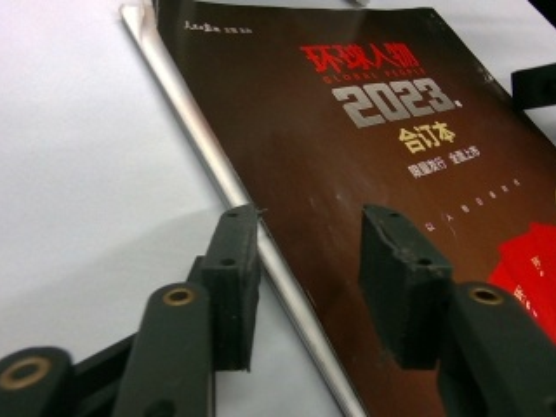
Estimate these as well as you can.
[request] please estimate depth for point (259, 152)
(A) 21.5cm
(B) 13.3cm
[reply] (B)
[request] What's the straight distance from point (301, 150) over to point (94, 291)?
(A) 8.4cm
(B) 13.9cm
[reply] (A)
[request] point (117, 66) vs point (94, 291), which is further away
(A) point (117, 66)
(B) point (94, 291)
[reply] (A)
